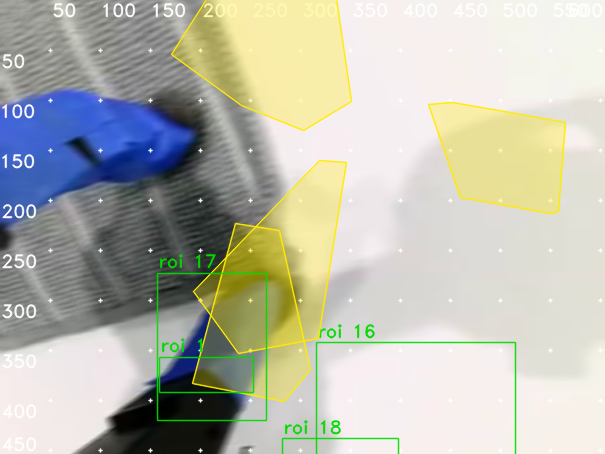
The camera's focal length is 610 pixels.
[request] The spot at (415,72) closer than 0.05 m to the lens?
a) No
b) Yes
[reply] a
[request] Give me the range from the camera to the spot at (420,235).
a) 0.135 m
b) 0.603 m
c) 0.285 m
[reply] a
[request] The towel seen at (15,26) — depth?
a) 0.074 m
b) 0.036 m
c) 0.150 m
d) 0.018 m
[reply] c
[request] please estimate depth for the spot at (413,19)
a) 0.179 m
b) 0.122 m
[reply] b
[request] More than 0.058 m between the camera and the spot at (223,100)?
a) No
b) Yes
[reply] b
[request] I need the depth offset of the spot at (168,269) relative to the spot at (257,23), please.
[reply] 0.024 m
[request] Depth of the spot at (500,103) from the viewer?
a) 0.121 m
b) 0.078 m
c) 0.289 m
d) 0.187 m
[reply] a
